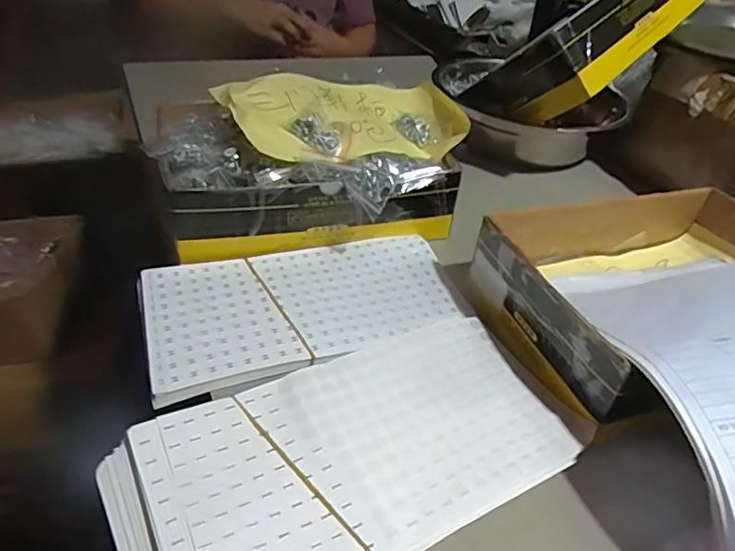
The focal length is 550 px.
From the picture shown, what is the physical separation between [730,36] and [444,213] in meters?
0.447

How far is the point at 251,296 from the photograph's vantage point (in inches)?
16.70

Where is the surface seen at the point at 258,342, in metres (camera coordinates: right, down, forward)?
(-0.076, 0.047, 0.389)

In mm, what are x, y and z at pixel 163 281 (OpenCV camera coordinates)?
(-160, 5, 438)

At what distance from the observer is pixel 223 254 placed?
463mm

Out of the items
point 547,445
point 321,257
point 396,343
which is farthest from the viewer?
point 321,257

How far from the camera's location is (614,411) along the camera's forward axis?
333mm

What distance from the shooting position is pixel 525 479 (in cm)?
31.2

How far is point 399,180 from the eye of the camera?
1.476ft

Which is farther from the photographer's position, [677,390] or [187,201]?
[187,201]

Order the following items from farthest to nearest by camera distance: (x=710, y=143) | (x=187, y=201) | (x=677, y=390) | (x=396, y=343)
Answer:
(x=710, y=143) > (x=187, y=201) > (x=396, y=343) > (x=677, y=390)

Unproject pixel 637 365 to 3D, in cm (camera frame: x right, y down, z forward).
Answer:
(15.1, 5.1, 30.7)

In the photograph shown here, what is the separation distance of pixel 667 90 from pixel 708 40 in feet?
0.367

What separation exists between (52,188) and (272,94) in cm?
66.8

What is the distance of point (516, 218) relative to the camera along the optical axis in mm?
443

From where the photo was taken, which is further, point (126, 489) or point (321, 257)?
point (321, 257)

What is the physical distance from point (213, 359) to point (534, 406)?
21.5cm

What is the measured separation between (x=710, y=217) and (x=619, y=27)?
217 mm

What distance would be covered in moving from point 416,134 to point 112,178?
621 mm

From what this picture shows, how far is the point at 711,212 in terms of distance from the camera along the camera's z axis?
1.683 feet

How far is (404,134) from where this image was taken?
528mm

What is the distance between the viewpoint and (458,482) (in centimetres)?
30.7

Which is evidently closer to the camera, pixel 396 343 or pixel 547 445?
pixel 547 445
